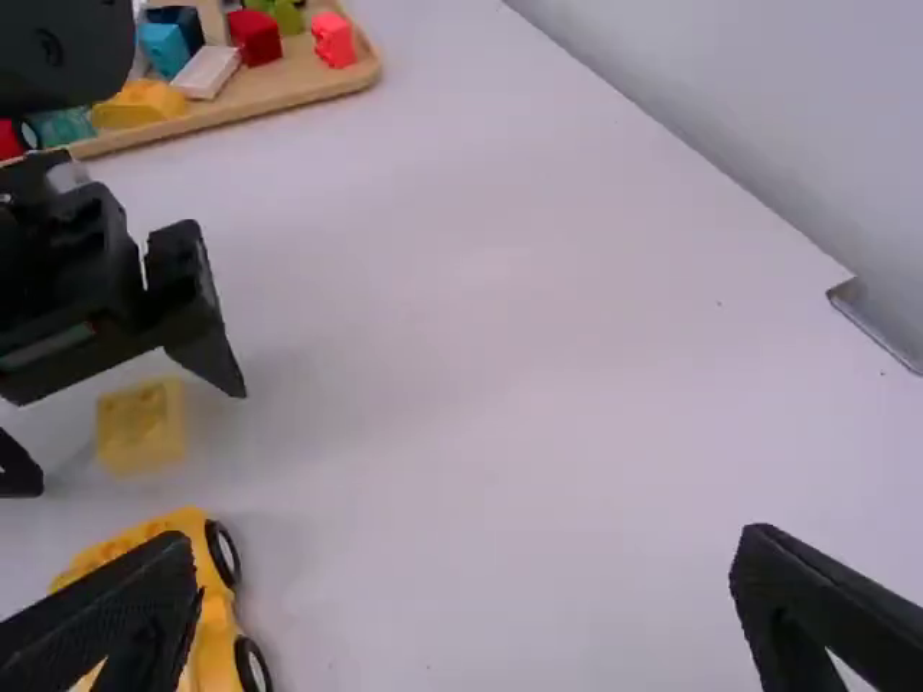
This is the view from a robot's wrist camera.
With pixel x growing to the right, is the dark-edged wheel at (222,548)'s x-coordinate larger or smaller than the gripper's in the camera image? smaller
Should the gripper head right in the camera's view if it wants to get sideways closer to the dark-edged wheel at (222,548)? no
